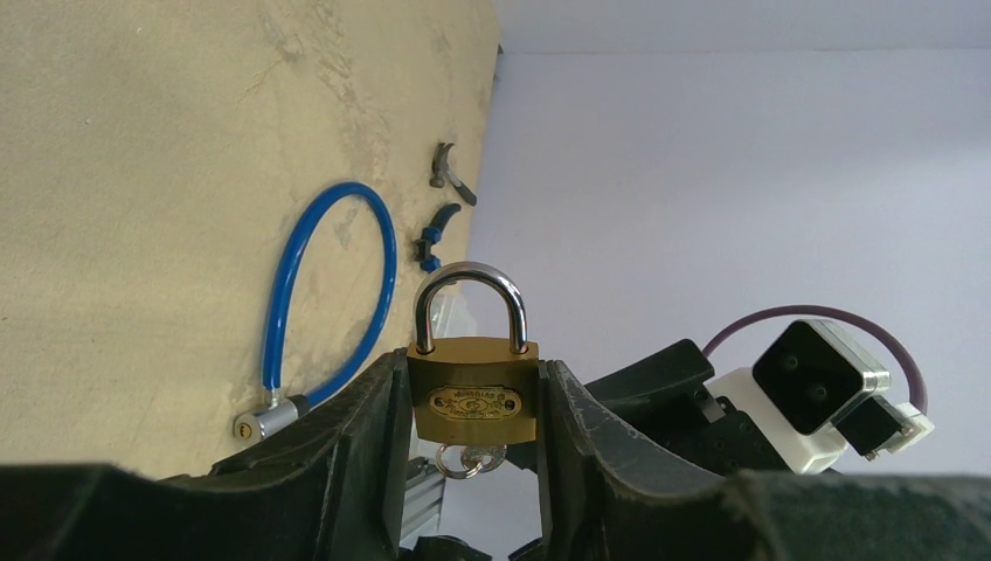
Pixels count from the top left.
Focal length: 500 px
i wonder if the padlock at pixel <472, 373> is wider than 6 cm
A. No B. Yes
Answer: A
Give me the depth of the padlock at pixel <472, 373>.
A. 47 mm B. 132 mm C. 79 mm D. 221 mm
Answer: B
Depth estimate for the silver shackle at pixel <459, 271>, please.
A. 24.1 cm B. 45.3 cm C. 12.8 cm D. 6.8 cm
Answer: C
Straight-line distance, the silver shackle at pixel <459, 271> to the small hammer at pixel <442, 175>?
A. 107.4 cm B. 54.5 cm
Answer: B
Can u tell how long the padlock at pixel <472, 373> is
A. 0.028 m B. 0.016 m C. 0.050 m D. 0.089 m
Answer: C
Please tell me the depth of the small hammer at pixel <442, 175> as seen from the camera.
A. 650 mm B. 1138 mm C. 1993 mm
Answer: A
